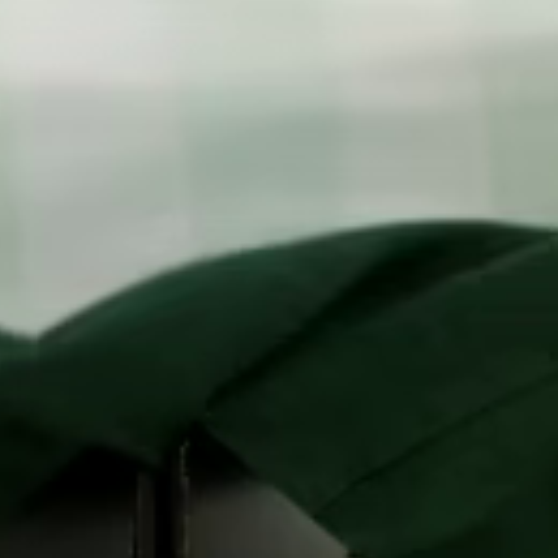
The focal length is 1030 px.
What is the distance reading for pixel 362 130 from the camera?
24.7cm

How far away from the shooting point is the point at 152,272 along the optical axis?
0.226 metres

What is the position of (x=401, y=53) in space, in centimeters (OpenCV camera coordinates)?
(2.9, -5.4, 25.3)

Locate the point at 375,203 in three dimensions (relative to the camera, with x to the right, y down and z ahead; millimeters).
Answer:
(23, -18, 247)

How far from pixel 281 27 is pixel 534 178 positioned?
0.073 m

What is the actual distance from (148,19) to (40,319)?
0.072m

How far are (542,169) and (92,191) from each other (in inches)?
4.42

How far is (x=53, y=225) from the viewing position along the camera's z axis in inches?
8.69

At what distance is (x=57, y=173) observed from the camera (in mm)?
222

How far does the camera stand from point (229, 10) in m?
0.239

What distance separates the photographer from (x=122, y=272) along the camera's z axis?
225 millimetres

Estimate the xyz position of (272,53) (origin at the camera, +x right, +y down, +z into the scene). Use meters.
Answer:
(-0.002, -0.052, 0.242)

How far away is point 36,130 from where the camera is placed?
0.222m

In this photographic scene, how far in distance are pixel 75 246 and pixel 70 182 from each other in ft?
0.047

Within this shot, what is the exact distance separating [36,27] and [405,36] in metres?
0.089

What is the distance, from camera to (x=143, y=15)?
0.232m

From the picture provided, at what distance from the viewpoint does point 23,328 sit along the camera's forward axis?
0.217m
